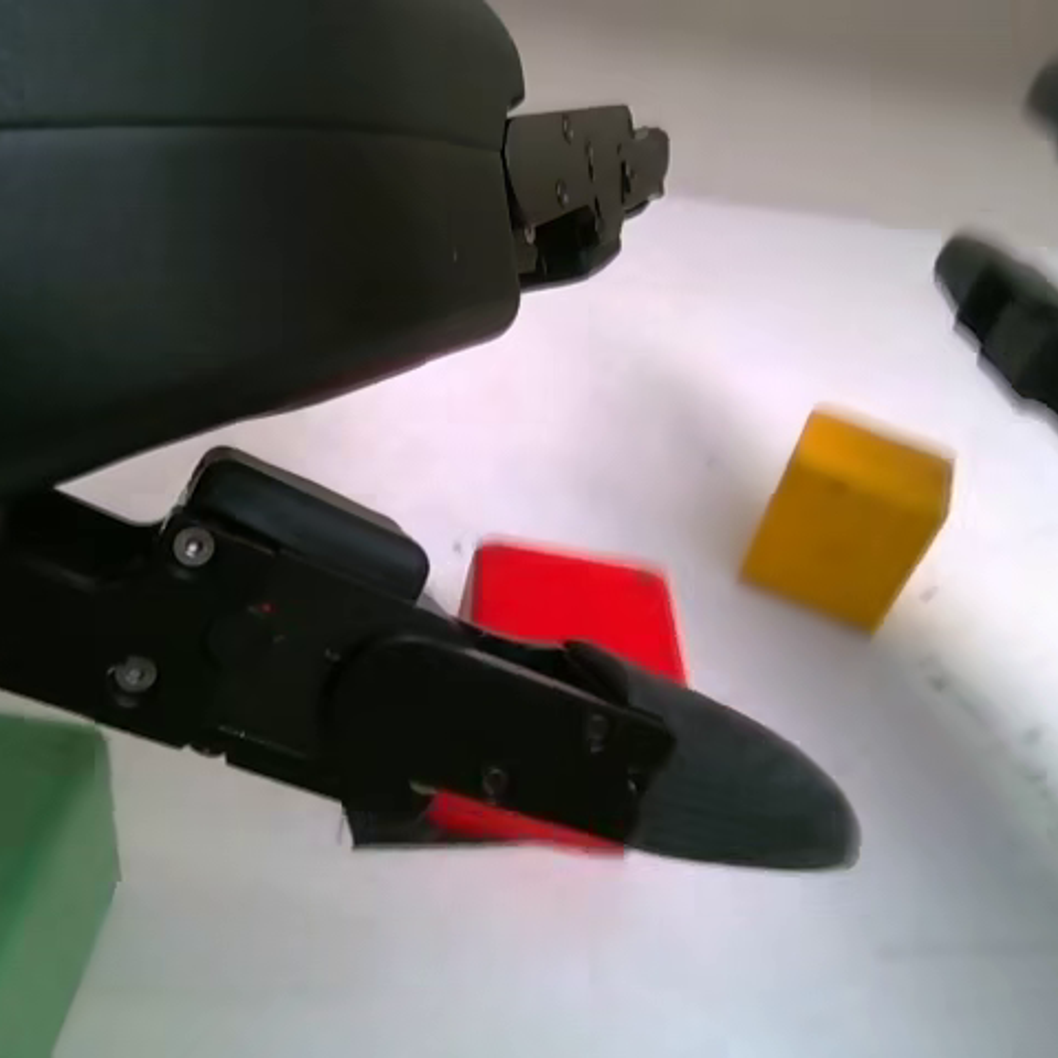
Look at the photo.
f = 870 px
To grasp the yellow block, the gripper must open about 4.6 centimetres.
